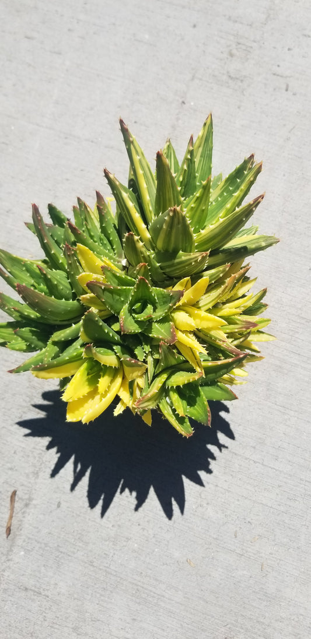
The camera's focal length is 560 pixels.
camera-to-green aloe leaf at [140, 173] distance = 41.8 cm
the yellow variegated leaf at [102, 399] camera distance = 40.6 cm
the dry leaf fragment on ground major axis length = 4.9 cm
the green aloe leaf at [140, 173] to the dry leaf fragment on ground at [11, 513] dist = 36.7 cm
